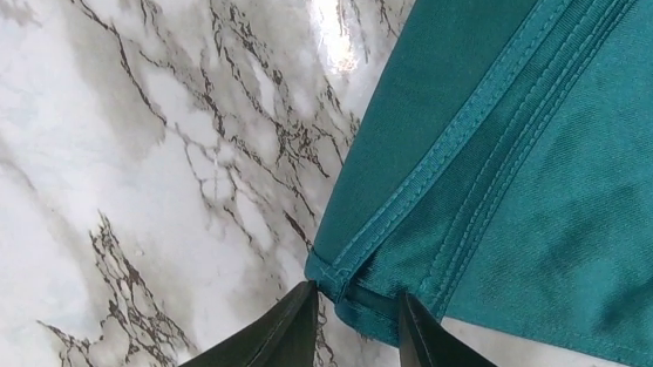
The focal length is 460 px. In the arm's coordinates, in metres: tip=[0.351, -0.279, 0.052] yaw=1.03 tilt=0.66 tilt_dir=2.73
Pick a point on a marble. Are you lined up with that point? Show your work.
Marble: pixel (181, 100)
Spot straight below the gripper: (357, 294)
Gap right in the image ≈ -0.066 m
Gap up in the image ≈ 0.067 m
Image right, in the arm's axes = (cos(yaw), sin(yaw)) = (cos(1.03), sin(1.03)) = (0.515, 0.857)
Image up, in the arm's axes = (-sin(yaw), cos(yaw)) = (-0.857, 0.515)
Move = gap right · image right + gap up · image up = -0.066 · (0.515, 0.857) + 0.067 · (-0.857, 0.515) = (-0.091, -0.022) m
Target = tip + move = (0.351, -0.279) + (-0.091, -0.022) = (0.260, -0.301) m
Length of the move = √((-0.091)² + (-0.022)²) = 0.094 m
Lined up (within 0.02 m)? 0.094 ≥ 0.02, so no
